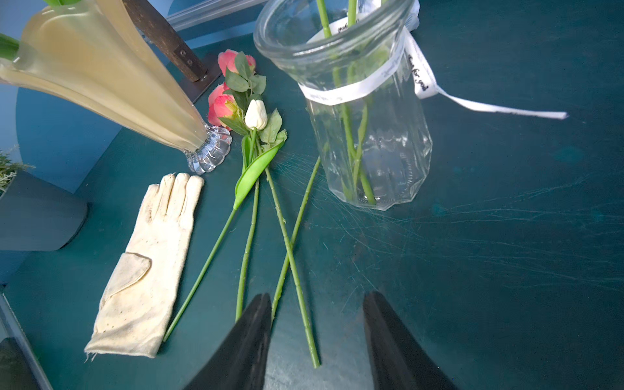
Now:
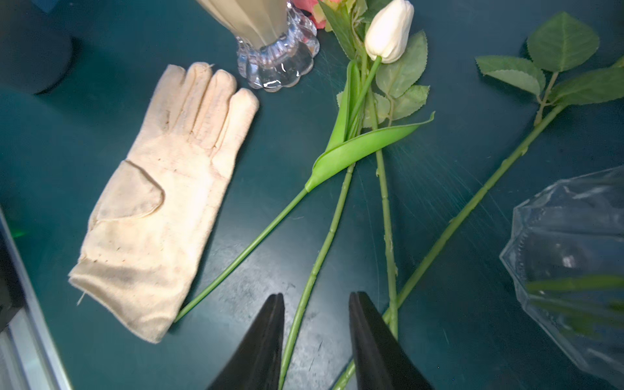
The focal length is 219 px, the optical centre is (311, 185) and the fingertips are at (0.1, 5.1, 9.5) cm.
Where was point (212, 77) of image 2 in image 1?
[175, 179]
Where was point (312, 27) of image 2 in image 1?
[226, 131]
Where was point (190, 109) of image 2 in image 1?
[164, 202]
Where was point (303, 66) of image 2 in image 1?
[224, 151]
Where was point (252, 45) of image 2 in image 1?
[191, 151]
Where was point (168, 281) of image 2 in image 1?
[157, 312]
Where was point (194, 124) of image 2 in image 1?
[167, 209]
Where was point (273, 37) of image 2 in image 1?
[200, 142]
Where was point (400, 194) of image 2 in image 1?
[284, 185]
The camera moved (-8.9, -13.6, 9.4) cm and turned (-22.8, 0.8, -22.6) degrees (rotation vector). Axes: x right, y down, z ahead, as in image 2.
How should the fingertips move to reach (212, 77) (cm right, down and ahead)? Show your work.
Match in image 1: (175, 179)
Lens distortion: small, but non-square pixels can throw off triangulation
Depth by eye ≈ 24.5 cm
Right of the camera ≈ -11.1 cm
Down from the camera ≈ -11.3 cm
Offset = (right, down, depth) - fingertips = (-11.1, -11.3, 24.5) - (0.1, 5.1, 9.5) = (-11.2, -16.4, 15.0) cm
Would the fingertips close on that exact spot? no
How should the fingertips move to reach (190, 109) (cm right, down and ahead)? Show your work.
Match in image 1: (164, 202)
Lens distortion: small, but non-square pixels can throw off triangulation
Depth by eye ≈ 24.0 cm
Right of the camera ≈ -13.3 cm
Down from the camera ≈ -7.8 cm
Offset = (right, down, depth) - fingertips = (-13.3, -7.8, 24.0) - (0.1, 5.1, 9.5) = (-13.4, -12.9, 14.5) cm
Would the fingertips close on that exact spot? no
